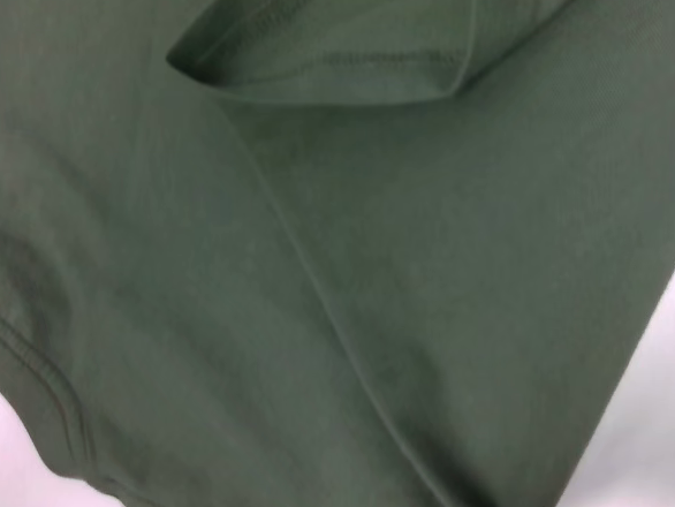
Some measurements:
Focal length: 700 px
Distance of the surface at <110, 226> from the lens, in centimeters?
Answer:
26.8 centimeters.
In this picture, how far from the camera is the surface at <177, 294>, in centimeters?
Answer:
26.1 centimeters.
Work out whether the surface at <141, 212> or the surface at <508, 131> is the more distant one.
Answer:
The surface at <141, 212>.
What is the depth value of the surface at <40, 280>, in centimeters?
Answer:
27.9 centimeters.
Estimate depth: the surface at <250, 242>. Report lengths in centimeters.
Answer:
25.1 centimeters.
